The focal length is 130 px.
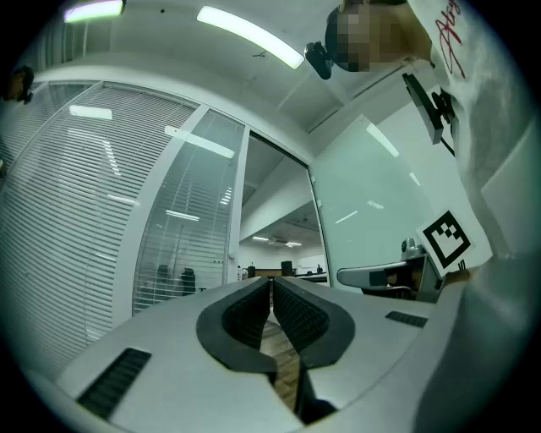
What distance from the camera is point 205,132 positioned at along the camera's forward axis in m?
0.76

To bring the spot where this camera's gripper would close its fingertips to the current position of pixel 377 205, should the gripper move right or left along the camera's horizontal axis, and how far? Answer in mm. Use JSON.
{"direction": "right", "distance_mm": 830}

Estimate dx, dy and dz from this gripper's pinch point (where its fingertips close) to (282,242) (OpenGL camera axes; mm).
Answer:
(408, -843, -4191)

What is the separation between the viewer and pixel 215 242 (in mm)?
584

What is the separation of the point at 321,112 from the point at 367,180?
2.15m

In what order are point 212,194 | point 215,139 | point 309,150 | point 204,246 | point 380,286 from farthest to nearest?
point 309,150 → point 215,139 → point 212,194 → point 204,246 → point 380,286

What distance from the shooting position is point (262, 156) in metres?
2.93

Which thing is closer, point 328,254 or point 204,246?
point 204,246

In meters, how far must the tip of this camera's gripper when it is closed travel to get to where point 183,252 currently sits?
0.55

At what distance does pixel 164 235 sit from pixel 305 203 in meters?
2.04

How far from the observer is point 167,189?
0.51 meters

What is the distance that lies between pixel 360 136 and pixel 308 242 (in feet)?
11.01

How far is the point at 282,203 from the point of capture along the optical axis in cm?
263.7

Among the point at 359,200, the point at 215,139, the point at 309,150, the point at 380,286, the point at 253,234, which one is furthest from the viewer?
the point at 253,234

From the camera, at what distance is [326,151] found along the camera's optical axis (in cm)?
132.7

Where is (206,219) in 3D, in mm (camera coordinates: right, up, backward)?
(-317, -16, -594)

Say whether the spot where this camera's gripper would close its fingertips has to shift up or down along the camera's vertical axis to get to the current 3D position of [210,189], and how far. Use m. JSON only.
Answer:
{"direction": "up", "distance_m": 0.199}

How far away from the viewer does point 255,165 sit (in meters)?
3.12

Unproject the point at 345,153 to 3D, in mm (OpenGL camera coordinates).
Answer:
(762, 641, -1118)

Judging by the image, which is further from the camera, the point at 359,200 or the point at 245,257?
the point at 245,257

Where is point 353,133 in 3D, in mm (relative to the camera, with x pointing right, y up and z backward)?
(866, 867, -1054)

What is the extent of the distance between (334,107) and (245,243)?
15.078 ft

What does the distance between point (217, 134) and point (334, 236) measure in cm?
129.4

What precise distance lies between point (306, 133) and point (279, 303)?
2.84 m

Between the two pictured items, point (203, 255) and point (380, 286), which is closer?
point (380, 286)

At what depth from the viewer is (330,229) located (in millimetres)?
1144

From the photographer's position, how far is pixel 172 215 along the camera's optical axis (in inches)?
19.62
